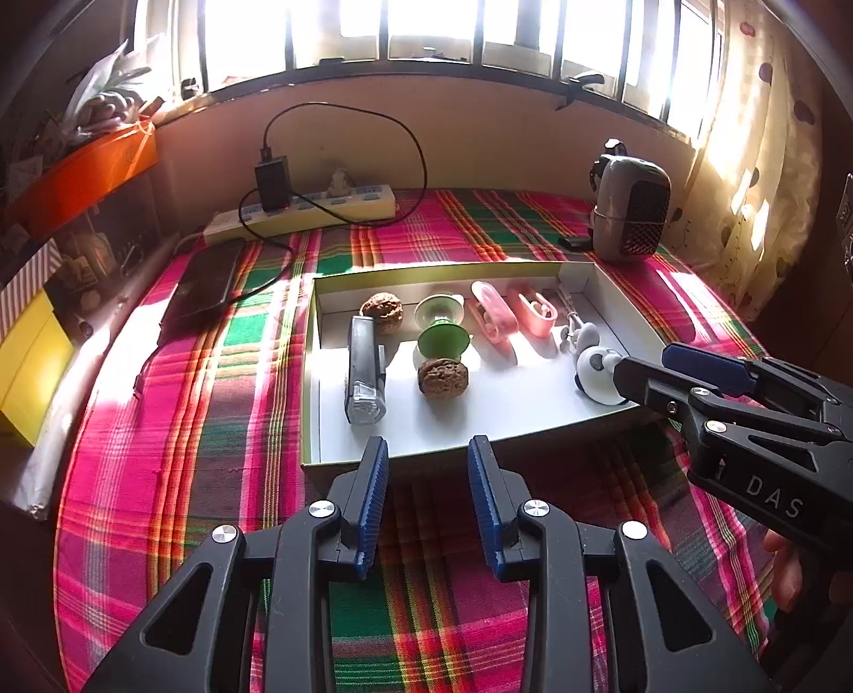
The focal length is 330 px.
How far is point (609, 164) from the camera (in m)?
0.273
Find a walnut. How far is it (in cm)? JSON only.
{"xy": [442, 378], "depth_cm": 18.4}
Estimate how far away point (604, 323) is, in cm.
25.7
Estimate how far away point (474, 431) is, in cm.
18.6
